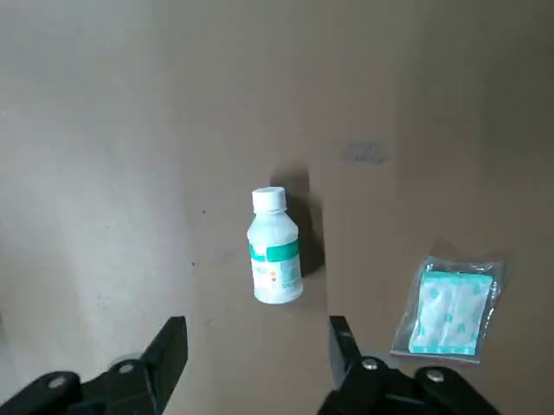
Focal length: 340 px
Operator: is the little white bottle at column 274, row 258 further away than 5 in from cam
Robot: Yes.
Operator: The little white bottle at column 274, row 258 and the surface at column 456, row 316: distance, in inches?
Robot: 7.8 in.
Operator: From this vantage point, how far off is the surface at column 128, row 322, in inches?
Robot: 14.3 in.
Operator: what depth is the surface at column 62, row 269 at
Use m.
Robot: 0.355 m.
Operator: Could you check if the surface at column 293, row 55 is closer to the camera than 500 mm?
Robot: Yes.
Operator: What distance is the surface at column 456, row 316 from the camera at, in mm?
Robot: 332 mm.
